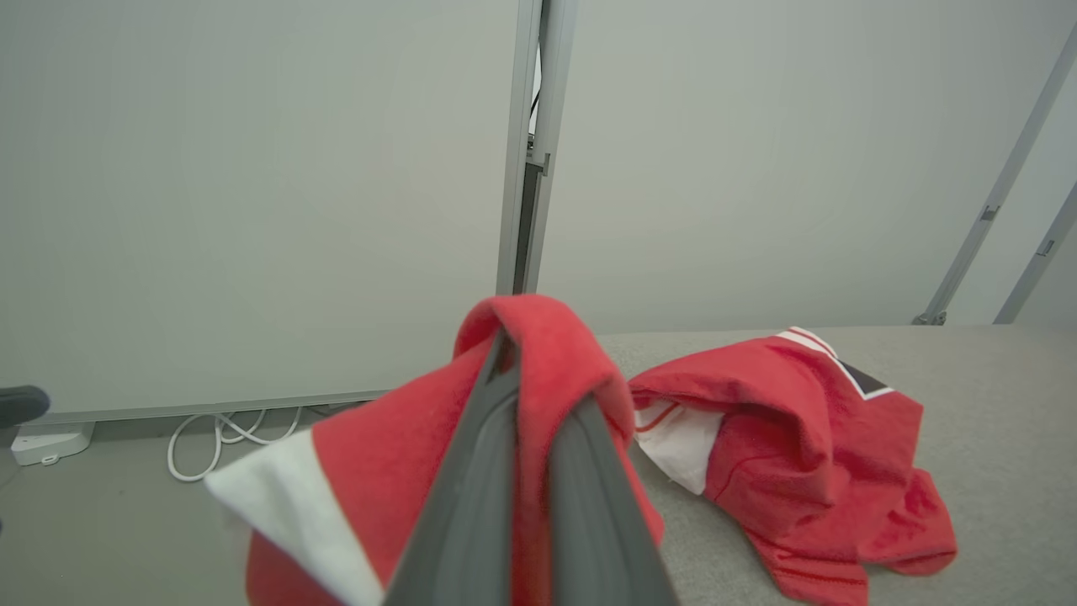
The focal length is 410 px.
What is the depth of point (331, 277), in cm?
61.6
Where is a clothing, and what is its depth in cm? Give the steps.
Pixel: (779, 432)
Edges: (706, 351), (925, 573)
Size in the image = sqrt((925 - 706)**2 + (573 - 351)**2) = 312 px
Actual size ~ 16.7 cm
Distance = focal length * actual size / size in the image = 410 * 16.7 / 312 = 21.9 cm
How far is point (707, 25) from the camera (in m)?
0.586
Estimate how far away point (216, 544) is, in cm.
53.5
